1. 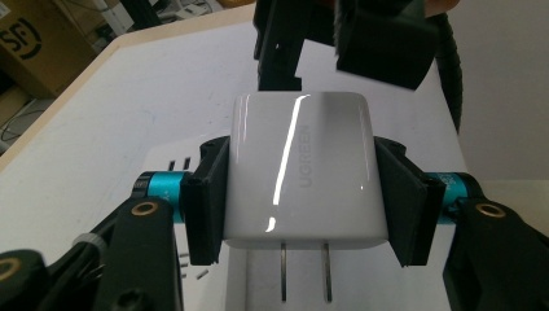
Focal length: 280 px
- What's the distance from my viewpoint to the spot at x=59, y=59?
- ~2.108 m.
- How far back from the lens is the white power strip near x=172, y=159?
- ~0.234 m.
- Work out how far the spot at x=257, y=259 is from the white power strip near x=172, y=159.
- ~0.109 m.
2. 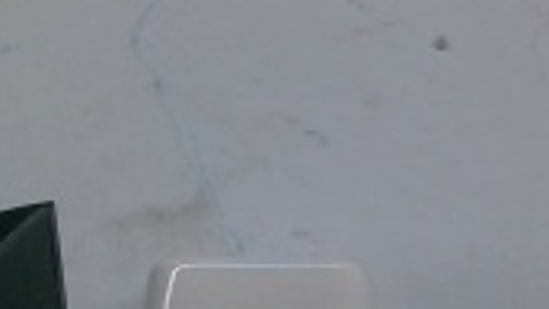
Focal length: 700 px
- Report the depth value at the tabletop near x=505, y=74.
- ~0.223 m.
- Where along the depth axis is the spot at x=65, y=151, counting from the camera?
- ~0.201 m.
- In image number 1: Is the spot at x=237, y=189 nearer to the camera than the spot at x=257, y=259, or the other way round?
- The spot at x=237, y=189.
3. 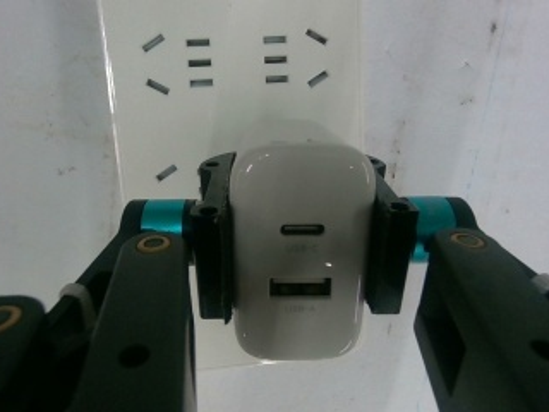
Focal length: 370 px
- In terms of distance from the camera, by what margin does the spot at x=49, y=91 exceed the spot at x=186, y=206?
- ~0.052 m.
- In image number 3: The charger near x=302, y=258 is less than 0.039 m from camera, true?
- Nope.
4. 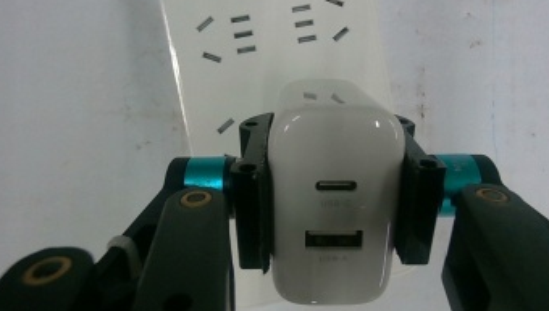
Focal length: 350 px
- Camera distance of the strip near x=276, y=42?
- ~0.145 m.
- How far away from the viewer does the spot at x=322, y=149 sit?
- ~0.084 m.
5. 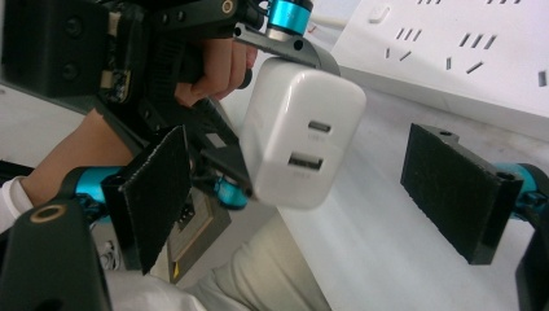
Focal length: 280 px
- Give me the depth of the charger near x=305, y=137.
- ~0.091 m.
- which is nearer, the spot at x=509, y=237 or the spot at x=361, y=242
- The spot at x=509, y=237.
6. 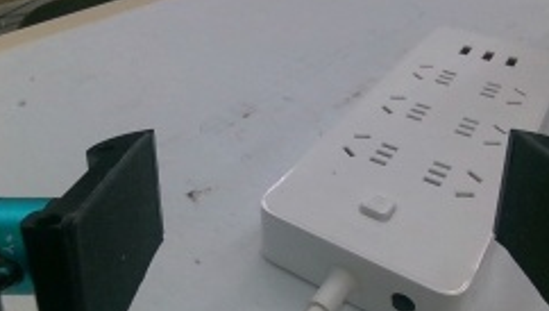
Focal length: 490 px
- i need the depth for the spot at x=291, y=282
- ~0.207 m.
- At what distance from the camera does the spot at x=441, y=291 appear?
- ~0.165 m.
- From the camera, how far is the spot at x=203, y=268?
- ~0.214 m.
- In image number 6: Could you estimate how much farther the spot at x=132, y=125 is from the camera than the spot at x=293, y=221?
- ~0.110 m.
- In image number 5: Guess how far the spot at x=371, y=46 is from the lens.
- ~0.198 m.
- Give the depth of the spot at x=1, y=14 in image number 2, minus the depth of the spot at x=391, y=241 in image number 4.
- 0.147 m.
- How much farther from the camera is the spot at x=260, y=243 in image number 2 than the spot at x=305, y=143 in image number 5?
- 0.089 m.
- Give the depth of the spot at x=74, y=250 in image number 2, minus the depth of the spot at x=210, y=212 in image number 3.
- 0.094 m.
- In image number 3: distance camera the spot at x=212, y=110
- ~0.125 m.
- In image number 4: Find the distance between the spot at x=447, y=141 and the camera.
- ~0.176 m.
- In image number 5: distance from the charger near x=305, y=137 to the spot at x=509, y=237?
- ~0.121 m.
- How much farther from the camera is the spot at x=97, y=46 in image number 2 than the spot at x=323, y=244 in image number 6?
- 0.043 m.
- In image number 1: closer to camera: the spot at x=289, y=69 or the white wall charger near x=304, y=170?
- The white wall charger near x=304, y=170.
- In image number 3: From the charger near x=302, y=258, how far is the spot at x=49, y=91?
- ~0.123 m.
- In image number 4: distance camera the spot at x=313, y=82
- ~0.119 m.
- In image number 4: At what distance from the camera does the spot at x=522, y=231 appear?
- ~0.061 m.
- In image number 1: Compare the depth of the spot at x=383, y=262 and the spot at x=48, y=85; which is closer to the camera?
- The spot at x=383, y=262.
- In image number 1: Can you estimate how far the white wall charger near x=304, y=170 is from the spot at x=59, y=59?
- ~2.706 m.
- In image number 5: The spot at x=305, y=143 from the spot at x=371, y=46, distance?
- ~0.142 m.
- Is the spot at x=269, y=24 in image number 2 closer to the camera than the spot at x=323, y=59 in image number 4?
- Nope.
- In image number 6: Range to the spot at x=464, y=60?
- ~0.296 m.
